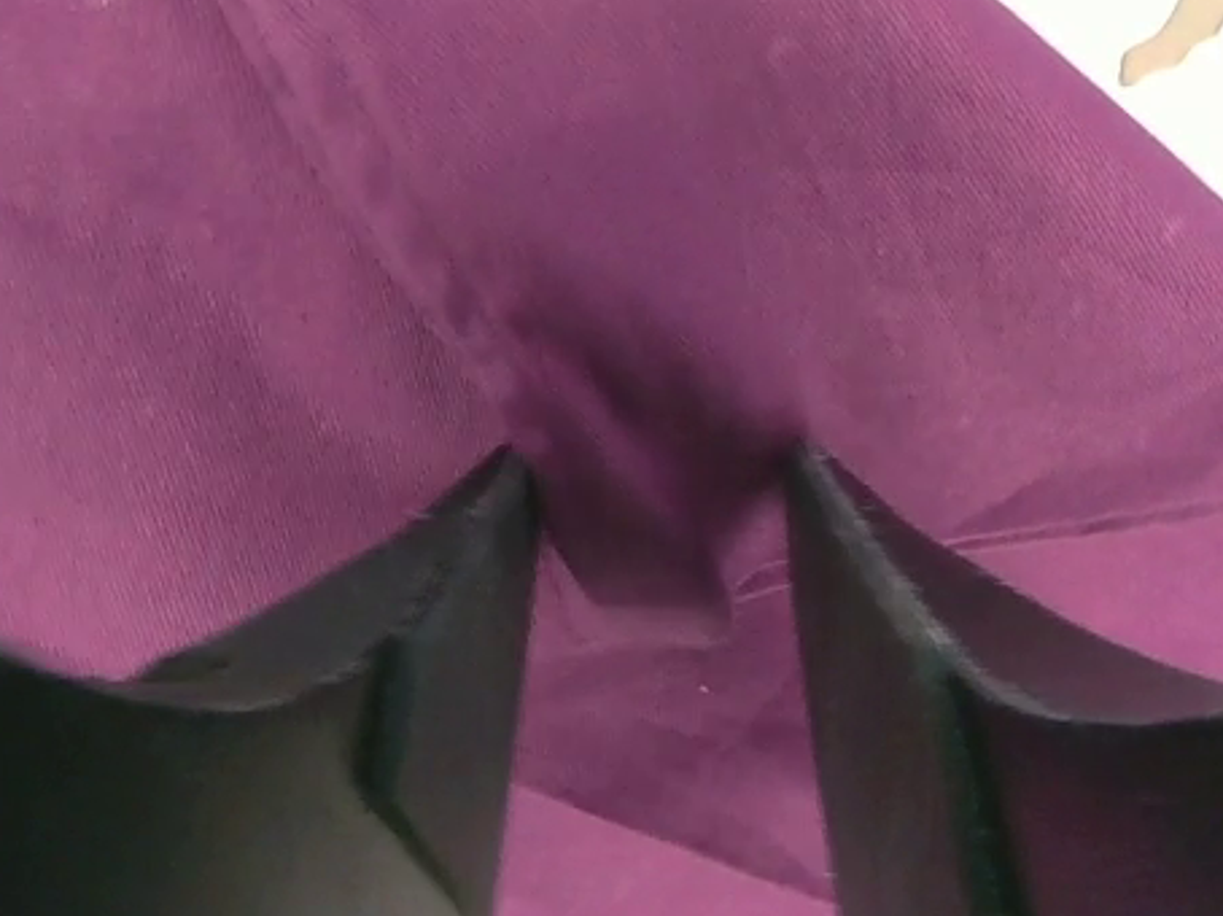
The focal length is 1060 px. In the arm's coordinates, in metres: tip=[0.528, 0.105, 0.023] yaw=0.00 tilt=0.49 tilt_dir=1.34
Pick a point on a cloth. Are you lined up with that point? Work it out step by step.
Cloth: at (329, 95)
Where the gripper would land: (661, 467)
Gap right in the image ~ -0.039 m
Gap up in the image ~ 0.053 m
Image right, in the arm's axes = (cos(yaw), sin(yaw)) = (cos(0.00), sin(0.00)) = (1.000, 0.000)
Image up, in the arm's axes = (-sin(yaw), cos(yaw)) = (0.000, 1.000)
Move = gap right * image right + gap up * image up = -0.039 * (1.000, 0.000) + 0.053 * (0.000, 1.000) = (-0.039, 0.053) m
Target = tip + move = (0.528, 0.105) + (-0.039, 0.053) = (0.489, 0.158) m
Length of the move = sqrt((-0.039)**2 + 0.053**2) = 0.066 m
Lined up (within 0.02 m)? 0.066 >= 0.02, so no
